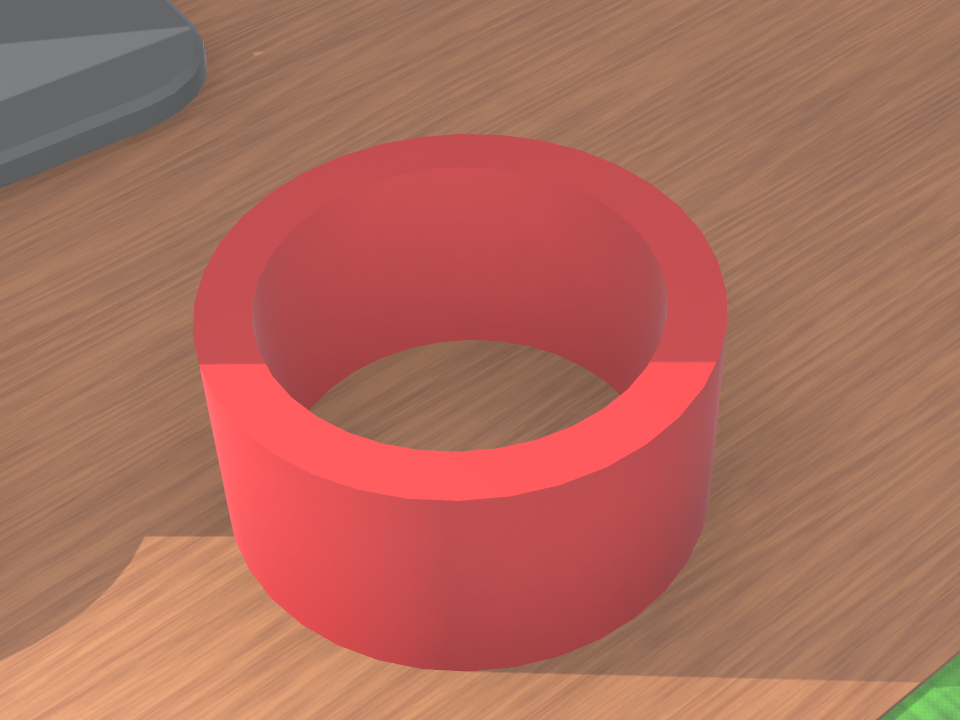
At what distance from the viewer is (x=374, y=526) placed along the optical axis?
0.29 meters

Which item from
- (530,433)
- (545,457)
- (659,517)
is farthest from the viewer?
(530,433)

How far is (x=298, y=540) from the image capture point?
0.999ft

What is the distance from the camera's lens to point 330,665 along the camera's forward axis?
0.32 m

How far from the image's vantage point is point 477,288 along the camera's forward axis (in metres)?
0.37

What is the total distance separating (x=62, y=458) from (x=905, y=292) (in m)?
0.19

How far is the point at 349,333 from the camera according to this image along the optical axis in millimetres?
363

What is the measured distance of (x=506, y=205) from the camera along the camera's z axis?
34.9cm

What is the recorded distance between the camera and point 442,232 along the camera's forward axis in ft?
1.16

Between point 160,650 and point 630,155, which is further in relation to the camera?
point 630,155

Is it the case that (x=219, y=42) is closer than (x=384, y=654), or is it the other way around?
(x=384, y=654)

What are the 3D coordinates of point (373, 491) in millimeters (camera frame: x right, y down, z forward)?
(-18, 22, 284)

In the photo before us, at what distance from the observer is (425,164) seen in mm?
344

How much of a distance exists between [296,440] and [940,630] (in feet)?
0.41

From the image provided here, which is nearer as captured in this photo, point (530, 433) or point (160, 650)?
point (160, 650)

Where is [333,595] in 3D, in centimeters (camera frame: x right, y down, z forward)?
(-2.6, 4.2, 31.0)

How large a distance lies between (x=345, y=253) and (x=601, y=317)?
5.4 centimetres

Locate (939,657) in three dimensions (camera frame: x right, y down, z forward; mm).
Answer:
(84, 54, 315)

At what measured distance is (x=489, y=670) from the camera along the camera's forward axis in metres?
0.32

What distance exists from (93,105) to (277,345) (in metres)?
0.12

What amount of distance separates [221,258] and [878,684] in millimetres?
144

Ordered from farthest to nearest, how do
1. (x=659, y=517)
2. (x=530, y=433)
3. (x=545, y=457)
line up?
(x=530, y=433)
(x=659, y=517)
(x=545, y=457)

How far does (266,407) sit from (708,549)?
0.09 m
